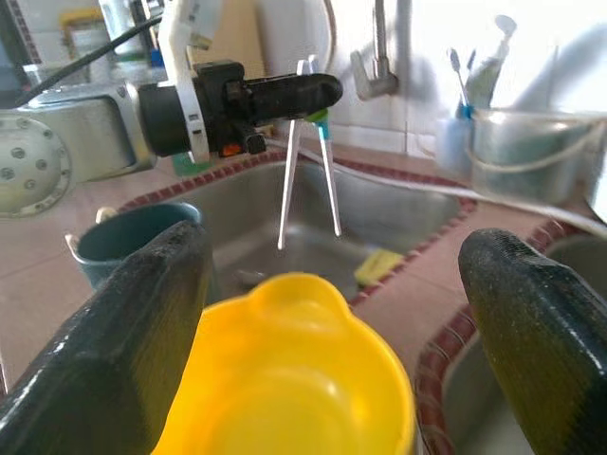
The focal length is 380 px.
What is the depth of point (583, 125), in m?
0.354
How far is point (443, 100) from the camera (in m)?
0.542
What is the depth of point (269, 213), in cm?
72.5
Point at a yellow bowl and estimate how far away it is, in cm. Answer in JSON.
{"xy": [287, 374], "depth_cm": 20.0}
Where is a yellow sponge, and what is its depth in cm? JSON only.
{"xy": [382, 261], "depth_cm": 57.5}
